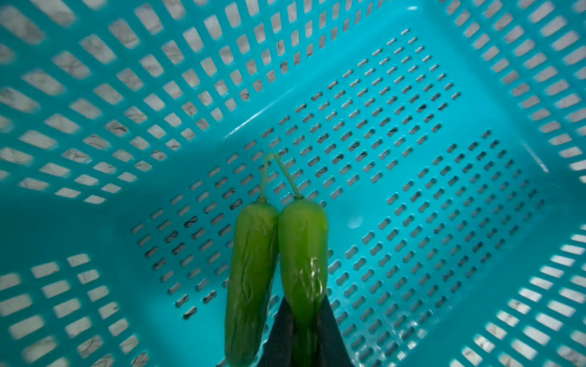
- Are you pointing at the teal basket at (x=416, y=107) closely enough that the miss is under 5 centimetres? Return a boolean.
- False
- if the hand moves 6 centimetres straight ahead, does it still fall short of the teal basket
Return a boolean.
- True
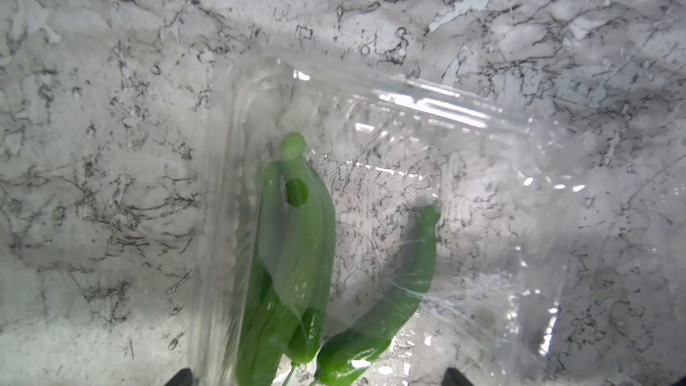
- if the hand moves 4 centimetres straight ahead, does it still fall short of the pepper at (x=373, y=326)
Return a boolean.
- True
